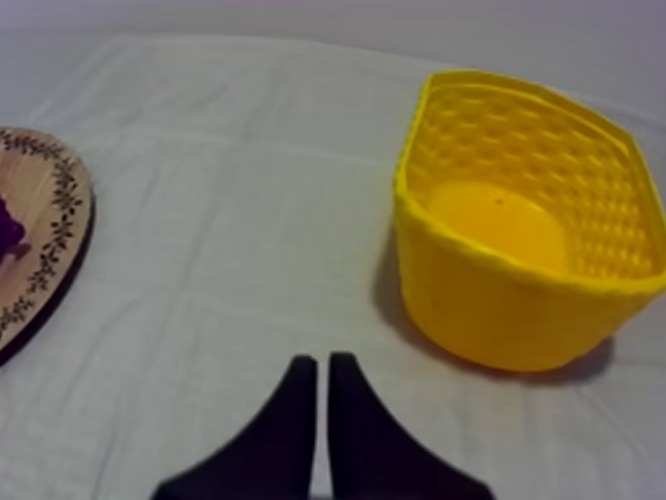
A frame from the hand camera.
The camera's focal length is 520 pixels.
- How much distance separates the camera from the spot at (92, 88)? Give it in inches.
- That's 19.2 in.
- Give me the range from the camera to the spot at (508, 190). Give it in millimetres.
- It's roughly 436 mm from the lens.
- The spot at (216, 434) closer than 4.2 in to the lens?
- No
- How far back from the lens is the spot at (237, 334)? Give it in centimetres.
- It's 30.7 cm away.
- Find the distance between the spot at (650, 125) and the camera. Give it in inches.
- That's 23.6 in.
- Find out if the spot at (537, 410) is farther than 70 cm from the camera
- No
